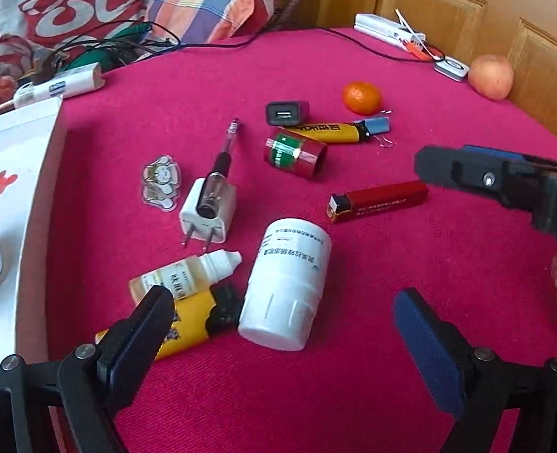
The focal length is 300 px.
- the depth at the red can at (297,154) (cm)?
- about 20.2 cm
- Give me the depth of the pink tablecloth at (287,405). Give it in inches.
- about 4.8 in
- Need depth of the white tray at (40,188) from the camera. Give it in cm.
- about 15.0 cm
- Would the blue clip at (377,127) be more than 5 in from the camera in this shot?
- yes
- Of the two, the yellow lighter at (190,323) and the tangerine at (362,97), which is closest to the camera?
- the yellow lighter
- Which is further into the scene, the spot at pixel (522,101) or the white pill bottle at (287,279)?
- the spot at pixel (522,101)
